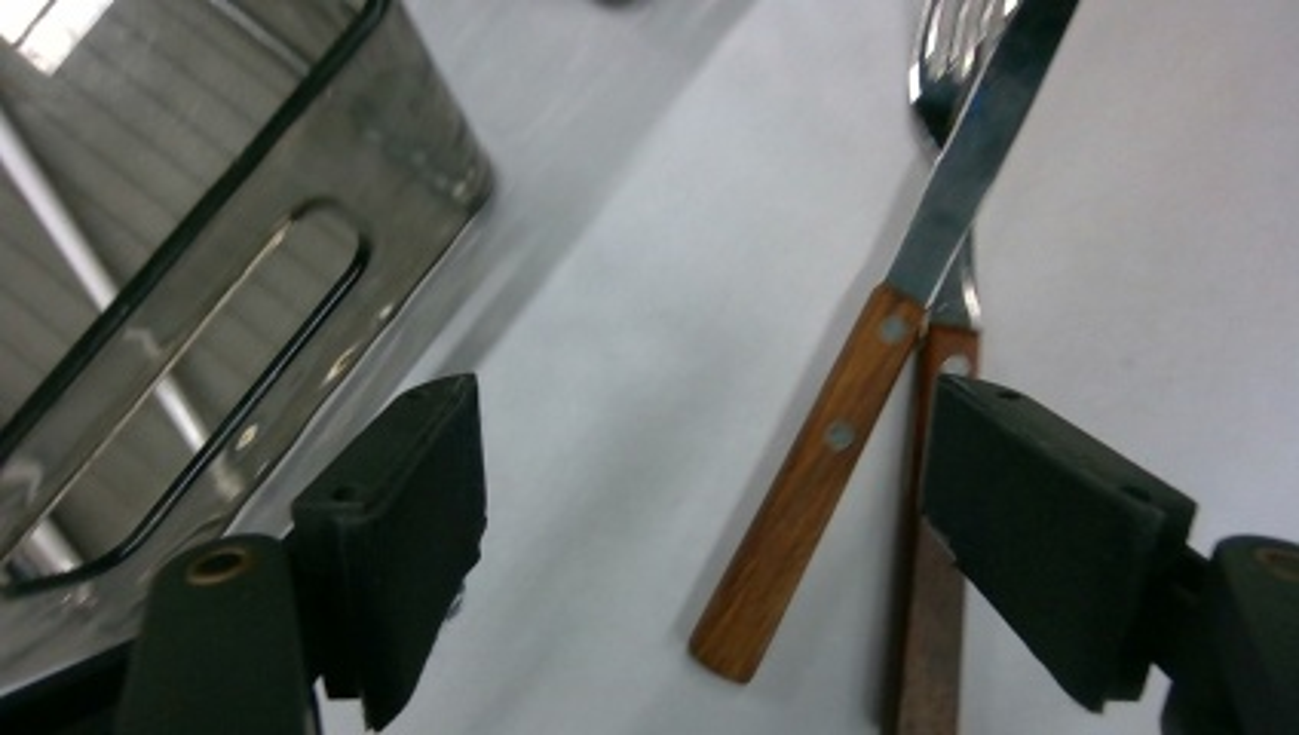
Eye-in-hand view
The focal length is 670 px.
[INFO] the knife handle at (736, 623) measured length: 9.7 cm
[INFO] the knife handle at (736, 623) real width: 1.4 cm
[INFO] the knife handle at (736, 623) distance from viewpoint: 15.1 cm
